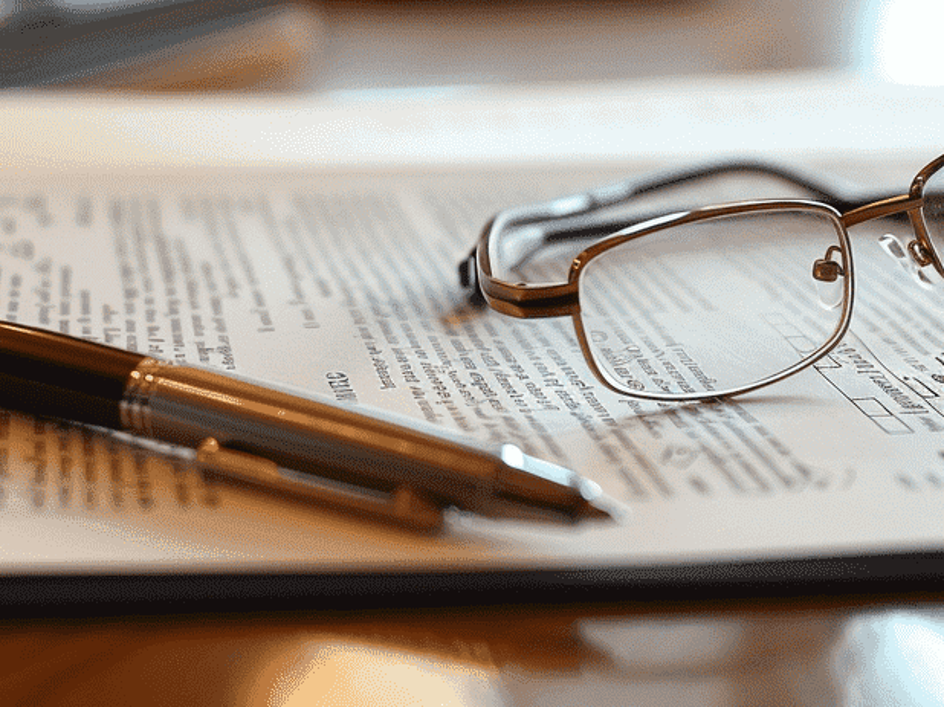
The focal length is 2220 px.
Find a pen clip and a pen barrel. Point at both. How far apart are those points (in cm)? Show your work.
Pen clip: pixel (318, 490), depth ≈ 36.0 cm
Pen barrel: pixel (303, 434), depth ≈ 36.2 cm
Difference in the image plane ≈ 0.9 cm
Depth difference = 36.2 - 36.0 = 0.2 cm
Distance = √(difference in the image plane² + depth difference²) = √(0.9² + 0.2²) = 0.9 cm
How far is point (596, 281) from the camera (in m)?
0.44
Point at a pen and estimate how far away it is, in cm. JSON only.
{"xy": [228, 425], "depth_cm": 36.9}
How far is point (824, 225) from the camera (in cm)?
45.8
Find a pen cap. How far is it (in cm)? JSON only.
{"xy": [3, 362], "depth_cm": 39.3}
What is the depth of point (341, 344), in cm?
43.6
